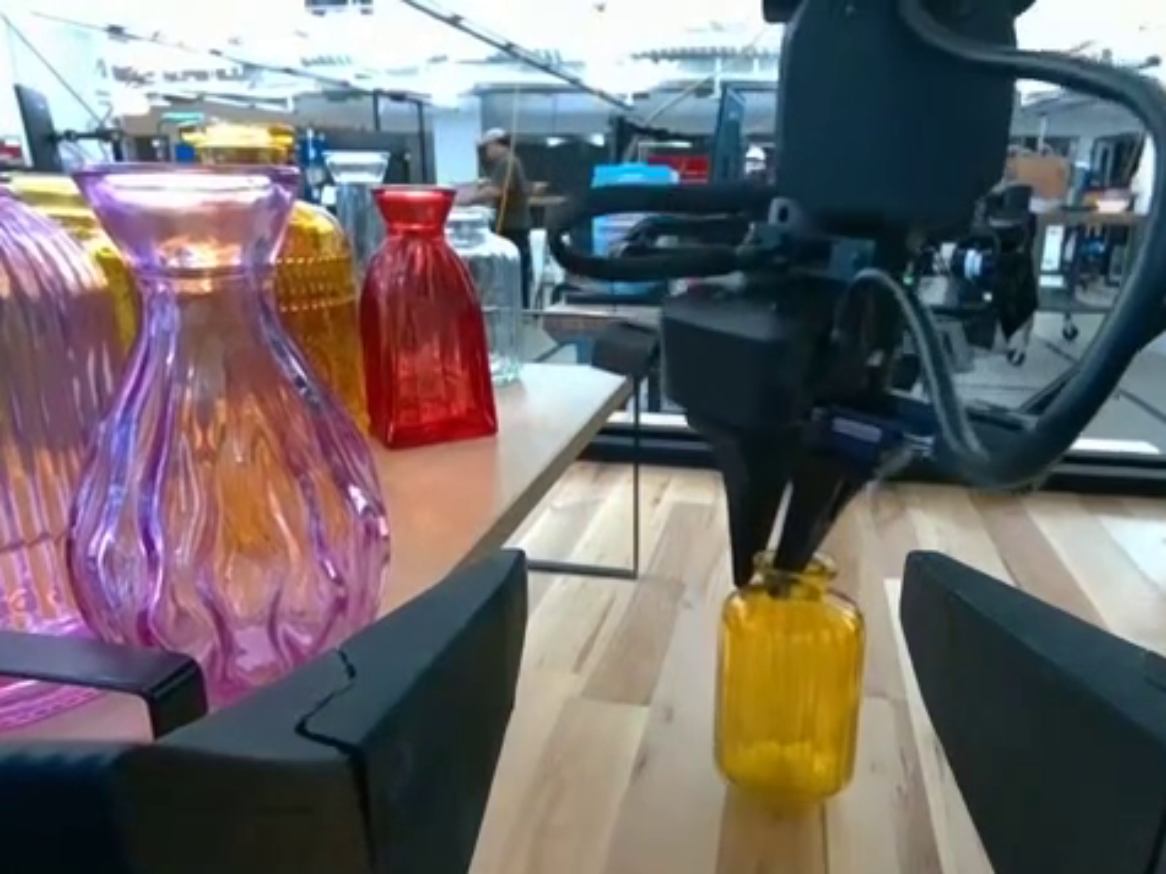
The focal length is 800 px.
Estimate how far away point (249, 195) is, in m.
0.145
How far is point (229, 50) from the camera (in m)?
4.842
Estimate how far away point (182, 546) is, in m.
0.149
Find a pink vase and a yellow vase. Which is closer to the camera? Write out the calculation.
Pink vase: pixel (231, 511), depth: about 15.2 cm
Yellow vase: pixel (791, 629), depth: about 31.4 cm
Compare the depths: 15.2 < 31.4
Closer: pink vase
